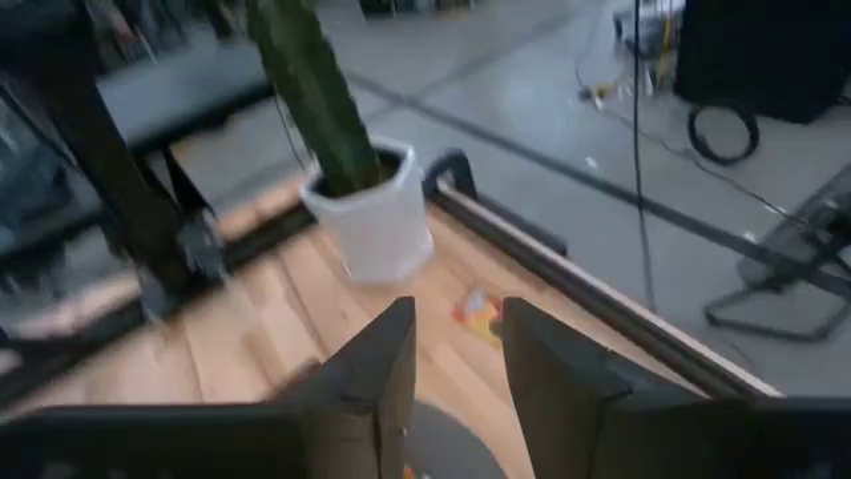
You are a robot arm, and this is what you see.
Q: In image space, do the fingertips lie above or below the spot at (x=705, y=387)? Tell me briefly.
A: The fingertips appear above the spot at (x=705, y=387) in the image.
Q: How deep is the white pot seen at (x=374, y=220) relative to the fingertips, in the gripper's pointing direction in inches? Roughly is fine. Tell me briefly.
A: 14 inches or so.
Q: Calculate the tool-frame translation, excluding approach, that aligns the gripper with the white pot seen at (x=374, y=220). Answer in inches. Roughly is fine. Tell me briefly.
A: The gripper should go 3 inches left and 4 inches down.
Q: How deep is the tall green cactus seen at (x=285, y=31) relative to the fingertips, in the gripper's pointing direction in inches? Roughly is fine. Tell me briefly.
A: 13 inches or so.
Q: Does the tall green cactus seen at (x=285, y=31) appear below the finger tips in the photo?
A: No.
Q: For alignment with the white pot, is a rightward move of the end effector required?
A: No.
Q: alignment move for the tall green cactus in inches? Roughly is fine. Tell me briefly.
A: Roughly 5 inches left and 4 inches up.
